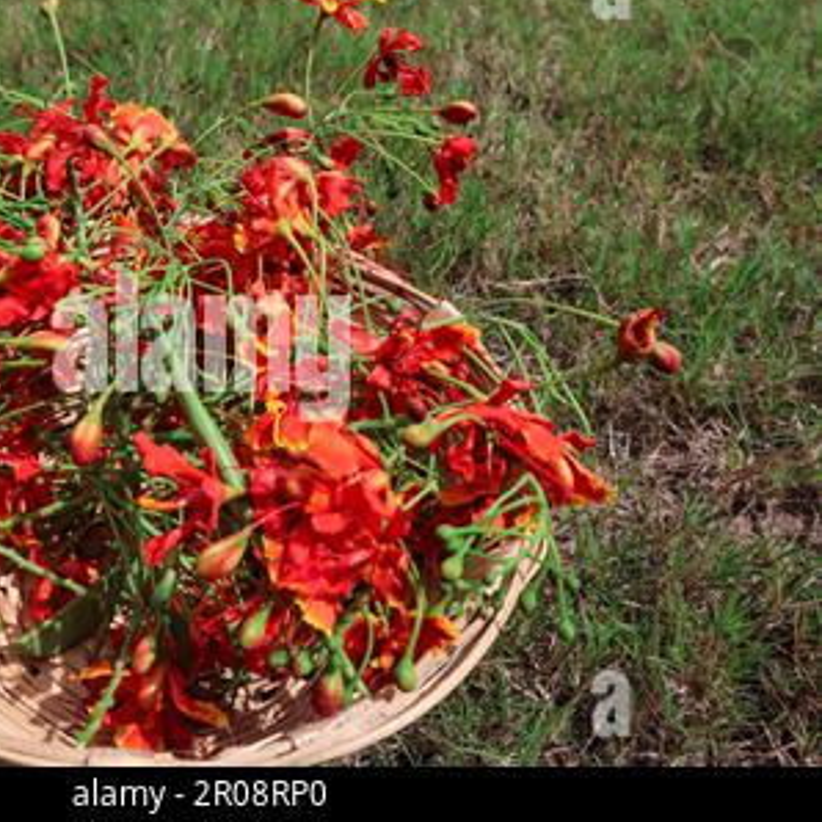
The actual length of the red flower at pixel 324,514 is close to 7.3 centimetres.
For the green leaf at pixel 64,627, the width is 1.6 centimetres.
The distance between the lens and the red flower at pixel 324,514 is 66.0 centimetres.
